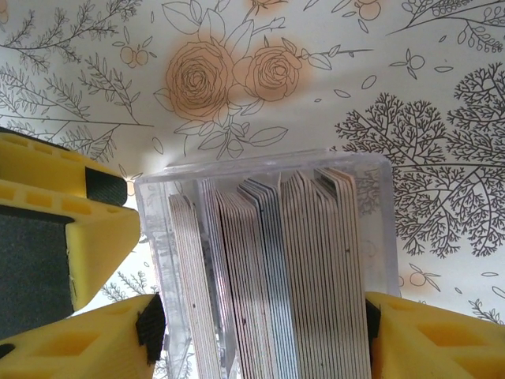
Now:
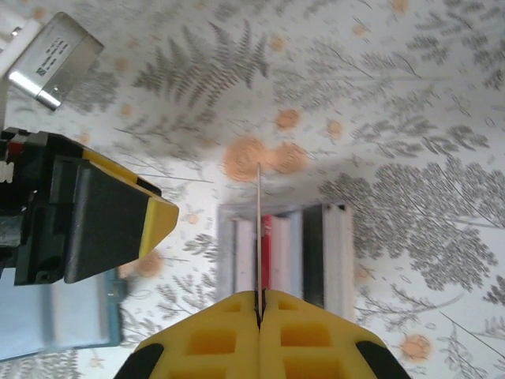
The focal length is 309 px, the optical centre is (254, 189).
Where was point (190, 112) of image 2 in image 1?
[98, 0]
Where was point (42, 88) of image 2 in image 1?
moved
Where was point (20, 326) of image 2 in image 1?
out of view
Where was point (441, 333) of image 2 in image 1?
out of view
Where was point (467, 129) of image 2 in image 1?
out of view
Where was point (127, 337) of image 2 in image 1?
hidden
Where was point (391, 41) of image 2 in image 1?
out of view
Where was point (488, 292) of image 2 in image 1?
out of view
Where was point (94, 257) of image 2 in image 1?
moved
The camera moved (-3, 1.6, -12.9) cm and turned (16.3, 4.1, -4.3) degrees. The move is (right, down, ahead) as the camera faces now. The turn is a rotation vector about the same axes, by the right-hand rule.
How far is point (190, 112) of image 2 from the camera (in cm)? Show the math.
Same point in image 1: (98, 0)
Lens distortion: small
With the camera's turn undone = (98, 0) rotated by (-16.3, -4.1, 4.3) degrees = (101, 91)
Parallax in x = 101 − 190 = -89 px
Pixels from centre = 101 − 254 = -153 px
Depth = (focal length × move right − pixels from centre × move ahead) / parallax = (309 × (-3) − (-153) × (-12.9)) / (-89) = (-927 − 1973.7) / (-89) = -2900.7 / (-89) = 32.6 cm
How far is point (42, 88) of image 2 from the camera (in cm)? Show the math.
Same point in image 1: it moved, so can't triangulate
Depth ≈ 14.2 cm
